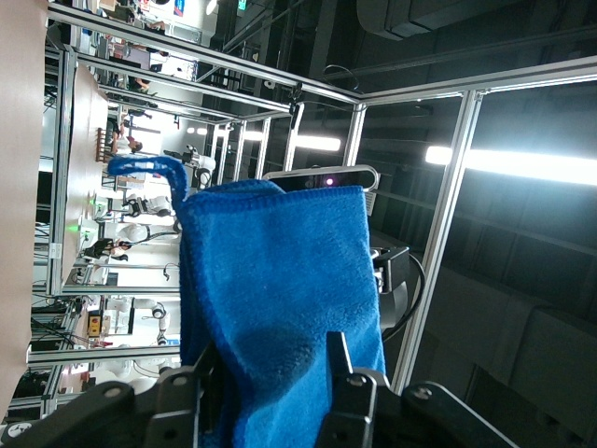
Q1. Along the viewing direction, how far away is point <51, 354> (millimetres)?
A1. 1372 millimetres

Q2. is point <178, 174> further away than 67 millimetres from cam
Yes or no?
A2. yes

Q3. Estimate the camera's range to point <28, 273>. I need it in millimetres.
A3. 1162 millimetres

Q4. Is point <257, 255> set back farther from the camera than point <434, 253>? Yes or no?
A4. no

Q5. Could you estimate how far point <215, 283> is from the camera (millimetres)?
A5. 133 millimetres

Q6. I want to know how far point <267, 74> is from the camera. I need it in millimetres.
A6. 1466 millimetres

